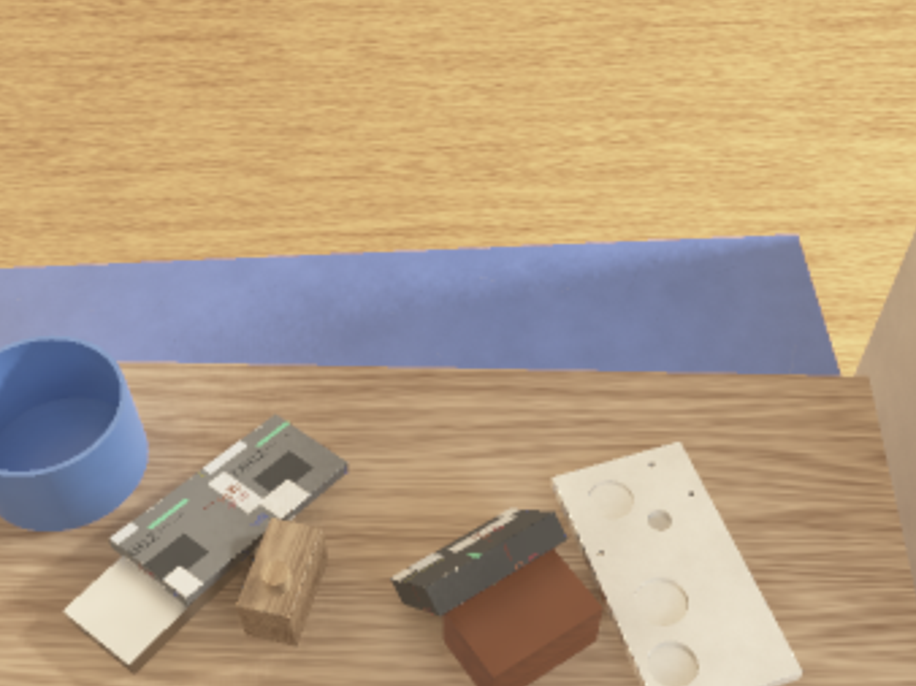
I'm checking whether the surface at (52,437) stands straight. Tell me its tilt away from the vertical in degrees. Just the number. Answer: 90
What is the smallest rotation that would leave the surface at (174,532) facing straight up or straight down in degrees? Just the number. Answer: 9
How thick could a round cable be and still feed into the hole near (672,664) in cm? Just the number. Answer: 3.2
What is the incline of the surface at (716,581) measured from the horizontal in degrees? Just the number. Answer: 0
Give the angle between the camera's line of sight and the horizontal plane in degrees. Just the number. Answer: 50
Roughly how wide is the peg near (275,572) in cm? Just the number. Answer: 1.7
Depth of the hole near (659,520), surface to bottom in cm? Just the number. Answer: 0.8
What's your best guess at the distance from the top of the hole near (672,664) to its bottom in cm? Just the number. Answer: 0.8
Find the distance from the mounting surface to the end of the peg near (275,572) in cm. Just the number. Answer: 1.3
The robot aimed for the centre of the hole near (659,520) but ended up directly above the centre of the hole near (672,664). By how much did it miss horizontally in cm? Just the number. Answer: 10.5
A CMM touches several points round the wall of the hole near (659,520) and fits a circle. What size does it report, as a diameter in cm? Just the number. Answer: 1.7
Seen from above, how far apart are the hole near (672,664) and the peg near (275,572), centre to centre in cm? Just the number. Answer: 24.8
